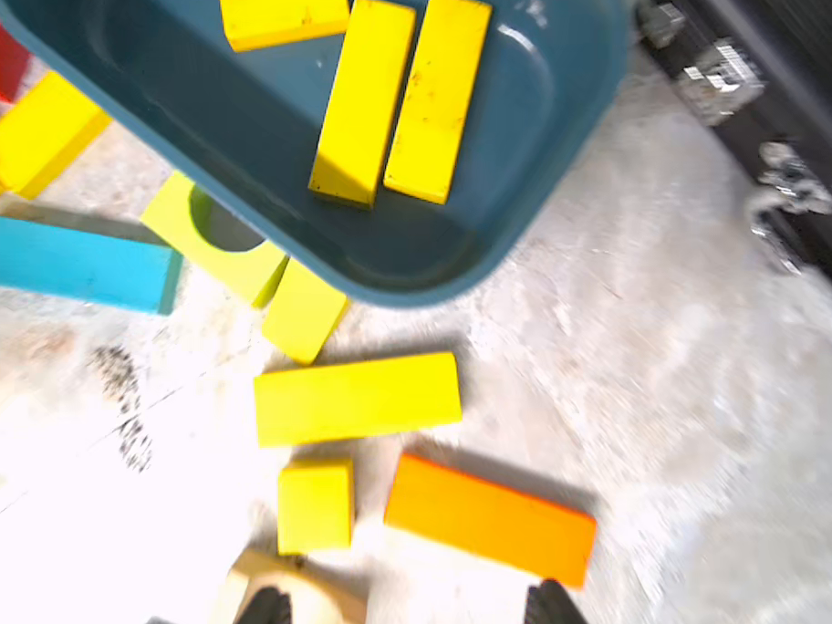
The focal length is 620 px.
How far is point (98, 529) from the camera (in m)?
0.273
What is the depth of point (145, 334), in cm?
28.4
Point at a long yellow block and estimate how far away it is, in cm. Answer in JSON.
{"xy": [454, 26], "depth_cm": 28.8}
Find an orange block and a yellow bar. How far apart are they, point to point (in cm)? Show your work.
Orange block: pixel (509, 527), depth: about 26.8 cm
Yellow bar: pixel (393, 394), depth: about 27.2 cm
Offset in the image plane: about 7.3 cm
Depth offset = 27.2 - 26.8 = 0.4 cm
Distance = sqrt(offset in the image plane^2 + depth offset^2) = sqrt(7.3^2 + 0.4^2) = 7.3 cm
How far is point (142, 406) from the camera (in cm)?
28.0
